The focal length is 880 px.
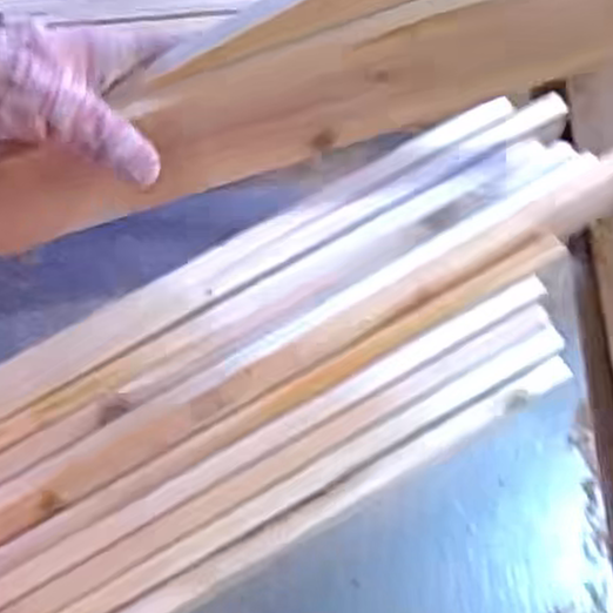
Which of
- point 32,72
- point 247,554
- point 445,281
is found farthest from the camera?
point 445,281

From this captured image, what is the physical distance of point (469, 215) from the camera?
60.4 centimetres

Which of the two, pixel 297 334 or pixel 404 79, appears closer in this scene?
pixel 404 79

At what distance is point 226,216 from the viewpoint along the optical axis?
69.6cm

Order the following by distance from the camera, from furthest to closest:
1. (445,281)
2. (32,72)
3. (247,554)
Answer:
1. (445,281)
2. (247,554)
3. (32,72)

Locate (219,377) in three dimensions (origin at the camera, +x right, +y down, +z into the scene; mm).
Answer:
(-56, 45, 565)

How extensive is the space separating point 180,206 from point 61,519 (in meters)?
0.264

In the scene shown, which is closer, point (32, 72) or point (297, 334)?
point (32, 72)

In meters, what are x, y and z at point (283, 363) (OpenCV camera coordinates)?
(-0.015, 0.037, 0.569)

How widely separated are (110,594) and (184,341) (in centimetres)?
16.0

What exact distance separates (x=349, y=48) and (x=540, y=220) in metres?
0.203

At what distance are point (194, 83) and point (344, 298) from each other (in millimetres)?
177

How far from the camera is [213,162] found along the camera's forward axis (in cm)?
52.0

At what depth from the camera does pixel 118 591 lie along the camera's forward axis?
0.518 m

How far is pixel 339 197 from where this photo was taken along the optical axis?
618mm

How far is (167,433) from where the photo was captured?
1.811 ft

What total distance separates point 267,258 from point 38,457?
19.3 centimetres

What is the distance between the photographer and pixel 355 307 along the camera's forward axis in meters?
0.581

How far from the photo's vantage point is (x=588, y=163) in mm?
610

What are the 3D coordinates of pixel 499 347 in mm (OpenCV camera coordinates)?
(125, 26, 570)

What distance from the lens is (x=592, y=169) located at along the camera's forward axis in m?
0.603

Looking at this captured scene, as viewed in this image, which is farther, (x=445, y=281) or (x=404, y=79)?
(x=445, y=281)

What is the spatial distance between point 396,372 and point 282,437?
84 millimetres
